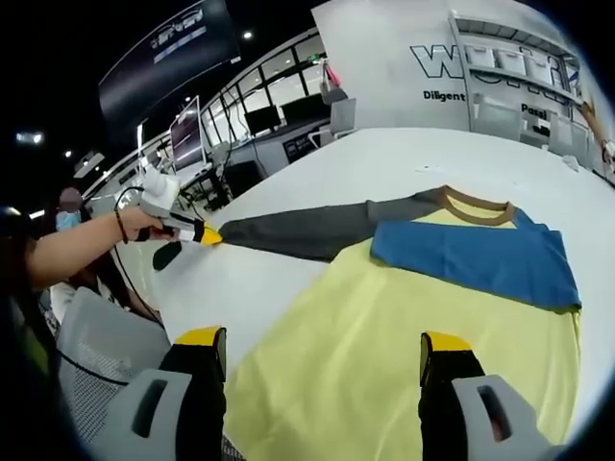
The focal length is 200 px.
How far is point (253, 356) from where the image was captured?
0.569ft

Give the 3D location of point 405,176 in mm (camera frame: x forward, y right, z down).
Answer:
(405, 192, -142)

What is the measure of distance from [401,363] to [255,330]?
15.7cm

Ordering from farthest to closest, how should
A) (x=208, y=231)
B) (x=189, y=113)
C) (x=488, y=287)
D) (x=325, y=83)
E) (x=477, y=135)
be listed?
(x=325, y=83)
(x=477, y=135)
(x=189, y=113)
(x=208, y=231)
(x=488, y=287)

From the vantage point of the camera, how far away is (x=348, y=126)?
1.89 m

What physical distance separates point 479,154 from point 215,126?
6.50 m

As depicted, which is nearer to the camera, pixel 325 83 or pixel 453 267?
pixel 453 267

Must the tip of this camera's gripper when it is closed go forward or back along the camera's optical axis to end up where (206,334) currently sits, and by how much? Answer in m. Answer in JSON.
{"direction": "back", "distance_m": 0.038}

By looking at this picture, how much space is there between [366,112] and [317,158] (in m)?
2.22

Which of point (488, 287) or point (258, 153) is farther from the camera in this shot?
point (258, 153)

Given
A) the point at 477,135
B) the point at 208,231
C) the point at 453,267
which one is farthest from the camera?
the point at 477,135

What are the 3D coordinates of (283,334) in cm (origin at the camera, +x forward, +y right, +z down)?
(18.9, -3.6, 9.6)

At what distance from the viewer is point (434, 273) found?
195mm

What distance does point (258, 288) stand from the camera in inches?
10.20

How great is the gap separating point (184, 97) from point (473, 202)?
6431 mm

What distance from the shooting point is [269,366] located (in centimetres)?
16.3

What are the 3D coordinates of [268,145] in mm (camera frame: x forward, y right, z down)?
(2099, -577, -1090)

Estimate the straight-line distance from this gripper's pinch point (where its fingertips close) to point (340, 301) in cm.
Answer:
7.7

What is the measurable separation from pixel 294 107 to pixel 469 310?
392.9 centimetres

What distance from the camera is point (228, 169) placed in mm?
2492

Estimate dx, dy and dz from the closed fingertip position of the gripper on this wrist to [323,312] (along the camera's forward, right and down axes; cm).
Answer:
(7.1, -0.7, 1.8)

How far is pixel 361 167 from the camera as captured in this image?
0.50 m

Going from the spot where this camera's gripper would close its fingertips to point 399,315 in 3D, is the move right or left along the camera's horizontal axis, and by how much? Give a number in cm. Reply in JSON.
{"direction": "right", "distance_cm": 6.5}

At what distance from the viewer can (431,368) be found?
6.5 cm

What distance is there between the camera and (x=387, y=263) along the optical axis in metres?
0.23

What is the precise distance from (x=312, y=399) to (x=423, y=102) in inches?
110.36
